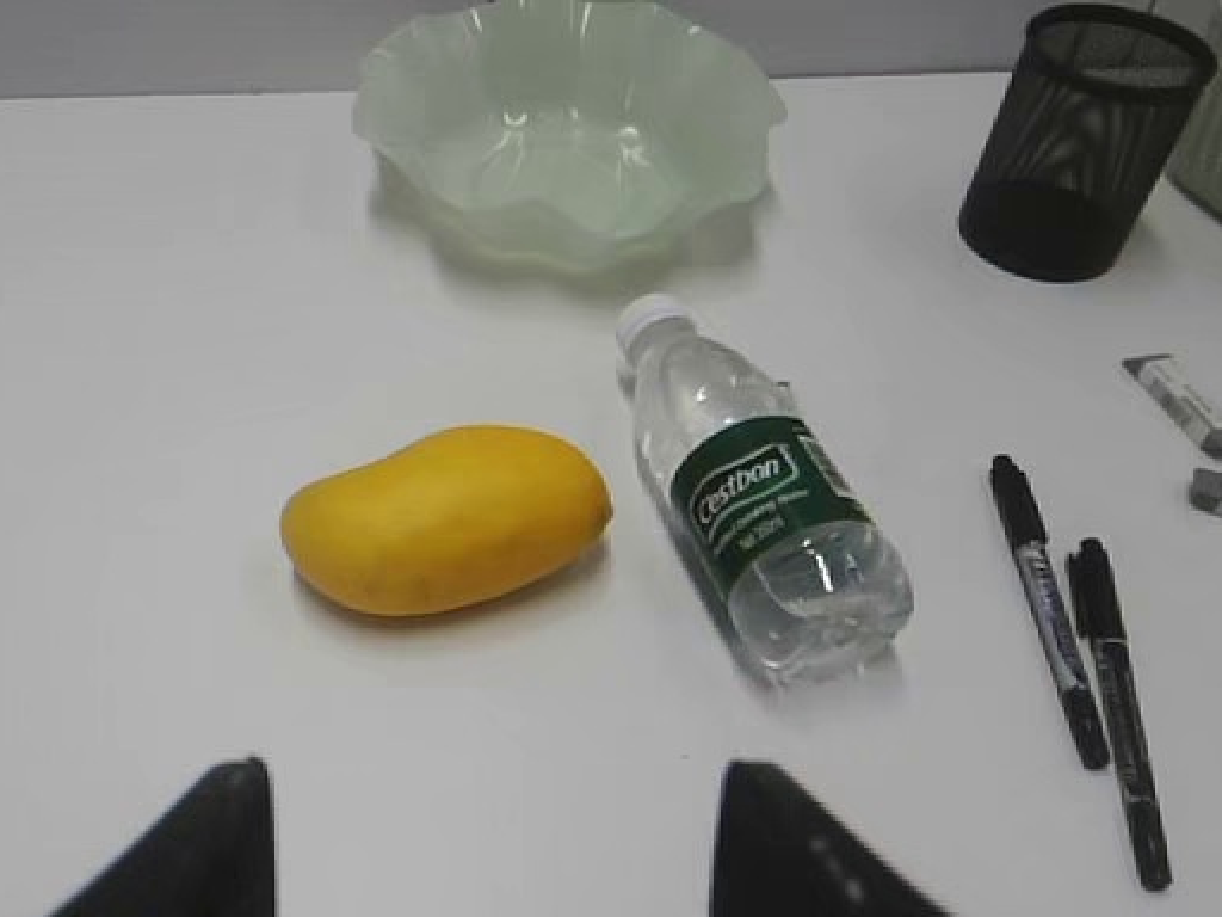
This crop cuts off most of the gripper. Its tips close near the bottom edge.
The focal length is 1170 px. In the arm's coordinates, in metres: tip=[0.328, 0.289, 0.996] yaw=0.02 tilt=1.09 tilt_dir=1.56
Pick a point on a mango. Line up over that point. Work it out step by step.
Mango: at (447, 517)
Spot straight below the gripper: below the picture
Gap right in the picture ≈ -0.001 m
Gap up in the picture ≈ 0.217 m
Picture right, in the arm's axes = (cos(yaw), sin(yaw)) = (cos(0.02), sin(0.02)) = (1.000, 0.020)
Picture up, in the arm's axes = (-sin(yaw), cos(yaw)) = (-0.020, 1.000)
Move = gap right · picture right + gap up · picture up = -0.001 · (1.000, 0.020) + 0.217 · (-0.020, 1.000) = (-0.005, 0.217) m
Goal = tip + move = (0.328, 0.289) + (-0.005, 0.217) = (0.323, 0.506) m
Length of the move = √((-0.005)² + 0.217²) = 0.217 m
Lined up already (within 0.02 m)? 0.217 ≥ 0.02, so no
